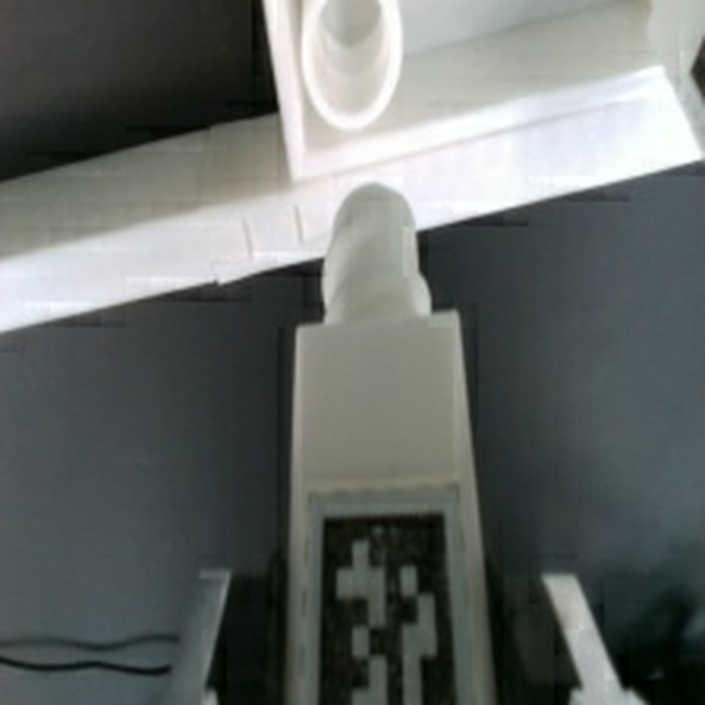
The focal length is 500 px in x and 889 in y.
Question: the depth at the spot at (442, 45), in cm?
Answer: 19.1cm.

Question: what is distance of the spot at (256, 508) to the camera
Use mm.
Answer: 326mm.

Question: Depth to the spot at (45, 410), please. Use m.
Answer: Close to 0.273m.

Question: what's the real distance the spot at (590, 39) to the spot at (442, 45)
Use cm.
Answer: Approximately 5.3cm.

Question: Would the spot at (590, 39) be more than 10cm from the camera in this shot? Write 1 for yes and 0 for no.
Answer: 1

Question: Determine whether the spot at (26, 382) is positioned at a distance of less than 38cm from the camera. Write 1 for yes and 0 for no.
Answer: 1

